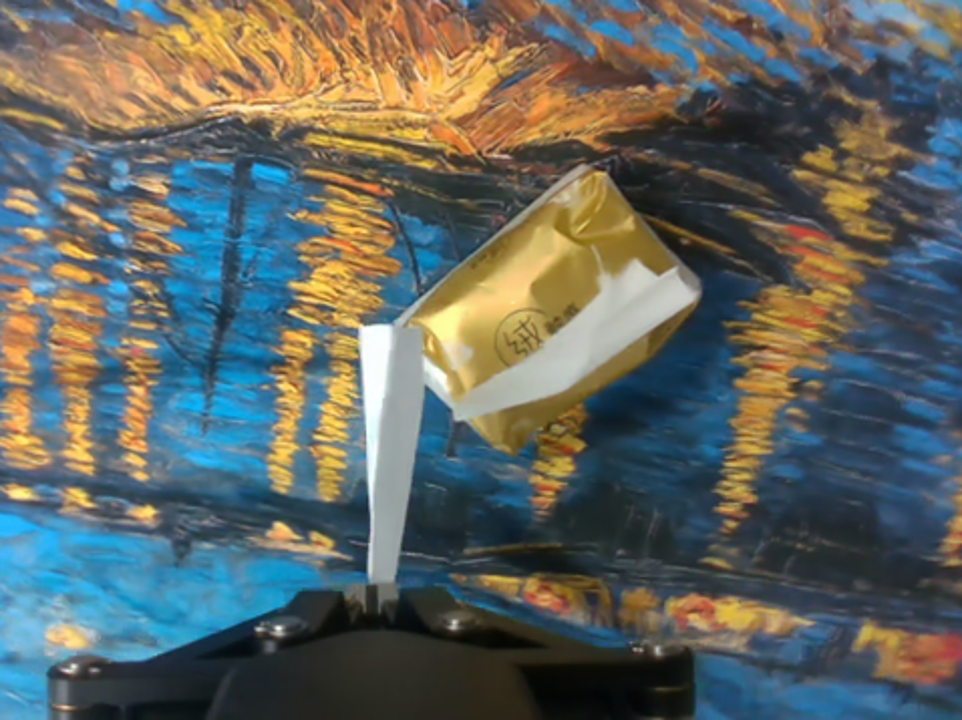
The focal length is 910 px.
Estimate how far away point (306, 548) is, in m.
0.553
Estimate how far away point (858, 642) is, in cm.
57.1
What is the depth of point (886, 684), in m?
0.580
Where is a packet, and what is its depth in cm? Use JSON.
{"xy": [564, 304], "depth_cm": 44.0}
